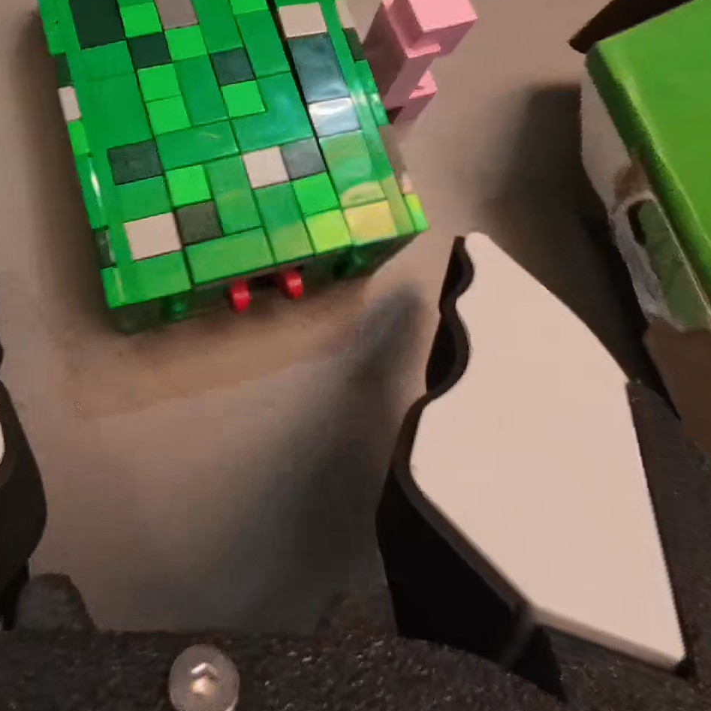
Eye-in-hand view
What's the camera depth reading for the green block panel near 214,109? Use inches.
4.5 in.
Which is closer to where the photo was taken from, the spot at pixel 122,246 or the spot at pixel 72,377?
The spot at pixel 122,246.
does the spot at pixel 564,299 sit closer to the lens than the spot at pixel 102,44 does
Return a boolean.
False
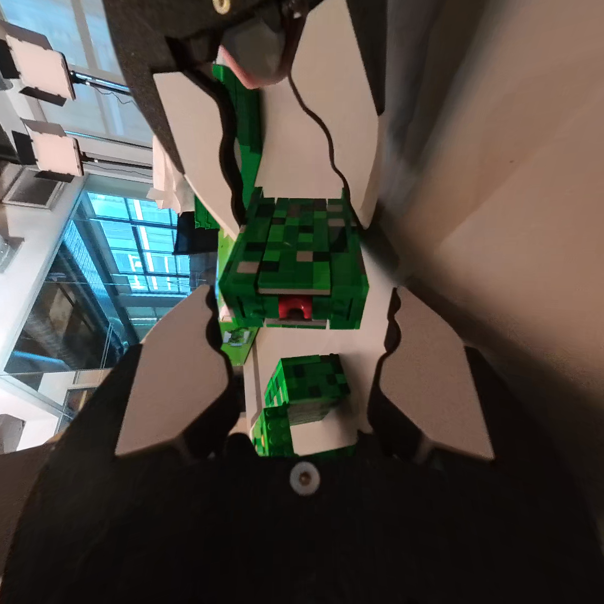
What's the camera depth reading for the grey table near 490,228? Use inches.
3.8 in.
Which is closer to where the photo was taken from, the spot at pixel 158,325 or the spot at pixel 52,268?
The spot at pixel 158,325.
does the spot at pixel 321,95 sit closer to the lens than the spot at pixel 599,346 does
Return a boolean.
False
